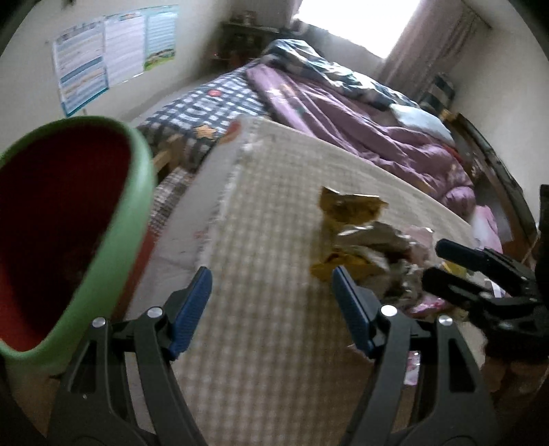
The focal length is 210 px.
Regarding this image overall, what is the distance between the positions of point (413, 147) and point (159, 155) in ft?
4.011

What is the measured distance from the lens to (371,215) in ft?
0.651

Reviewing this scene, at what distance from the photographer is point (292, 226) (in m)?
0.195

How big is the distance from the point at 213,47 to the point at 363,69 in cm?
185.6

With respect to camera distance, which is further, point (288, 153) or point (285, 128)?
point (285, 128)

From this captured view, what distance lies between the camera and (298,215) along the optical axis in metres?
0.205

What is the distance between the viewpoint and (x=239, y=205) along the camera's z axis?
0.192 m

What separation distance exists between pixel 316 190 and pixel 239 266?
122 millimetres

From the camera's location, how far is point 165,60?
131.1cm

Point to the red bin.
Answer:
(65, 219)

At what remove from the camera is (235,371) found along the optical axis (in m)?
0.115

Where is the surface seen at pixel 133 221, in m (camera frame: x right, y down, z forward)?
(-0.075, 0.004, 0.095)

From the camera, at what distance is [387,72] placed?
1.857 m

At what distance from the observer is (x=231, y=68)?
7.034 ft

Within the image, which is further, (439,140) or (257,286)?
(439,140)

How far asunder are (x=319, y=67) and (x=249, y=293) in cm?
165.3

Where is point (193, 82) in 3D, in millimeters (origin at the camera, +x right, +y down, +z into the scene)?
(-910, -1505, 1921)

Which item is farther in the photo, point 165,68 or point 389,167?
point 165,68
